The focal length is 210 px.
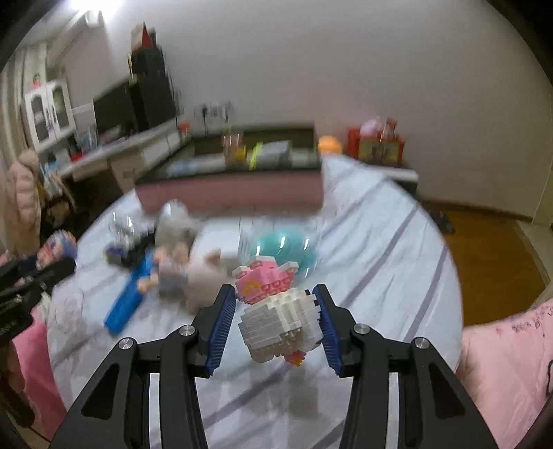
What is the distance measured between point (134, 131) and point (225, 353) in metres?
1.433

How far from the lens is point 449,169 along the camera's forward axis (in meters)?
1.141

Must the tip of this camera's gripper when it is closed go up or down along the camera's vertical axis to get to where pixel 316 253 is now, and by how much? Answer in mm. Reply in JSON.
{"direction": "up", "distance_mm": 20}

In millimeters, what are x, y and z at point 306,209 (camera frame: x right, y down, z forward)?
(42, -33, 258)

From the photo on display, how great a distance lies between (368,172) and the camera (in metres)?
0.323

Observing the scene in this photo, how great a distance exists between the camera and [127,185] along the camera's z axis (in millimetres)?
1041

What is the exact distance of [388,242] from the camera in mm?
199

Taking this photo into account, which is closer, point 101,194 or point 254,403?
point 254,403

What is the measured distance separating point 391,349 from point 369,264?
127mm

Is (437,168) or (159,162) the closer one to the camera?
(159,162)

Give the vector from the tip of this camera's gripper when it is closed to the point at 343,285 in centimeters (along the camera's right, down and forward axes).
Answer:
(5.9, 0.5, 4.0)

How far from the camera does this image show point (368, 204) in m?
0.253

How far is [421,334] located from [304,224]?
166 millimetres

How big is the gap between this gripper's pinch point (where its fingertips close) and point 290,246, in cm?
5.7

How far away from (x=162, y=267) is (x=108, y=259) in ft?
0.435

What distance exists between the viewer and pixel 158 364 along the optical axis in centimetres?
6.2

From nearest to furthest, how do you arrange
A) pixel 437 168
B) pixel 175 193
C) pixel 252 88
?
pixel 175 193, pixel 252 88, pixel 437 168

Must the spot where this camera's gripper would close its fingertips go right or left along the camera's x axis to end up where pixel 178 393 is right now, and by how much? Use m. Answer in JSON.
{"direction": "left", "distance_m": 0.028}

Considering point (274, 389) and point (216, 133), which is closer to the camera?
point (274, 389)

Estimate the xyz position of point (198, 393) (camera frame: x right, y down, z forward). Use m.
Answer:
(-0.050, 0.108, 0.111)

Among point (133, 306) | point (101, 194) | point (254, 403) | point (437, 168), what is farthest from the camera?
point (101, 194)

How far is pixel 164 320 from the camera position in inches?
6.23

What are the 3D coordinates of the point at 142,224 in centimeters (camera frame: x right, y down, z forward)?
(-19.4, -1.8, 27.6)

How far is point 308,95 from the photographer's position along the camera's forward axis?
3.512ft

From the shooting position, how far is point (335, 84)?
0.994 metres

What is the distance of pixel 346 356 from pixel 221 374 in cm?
9.9

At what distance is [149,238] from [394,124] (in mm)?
1412
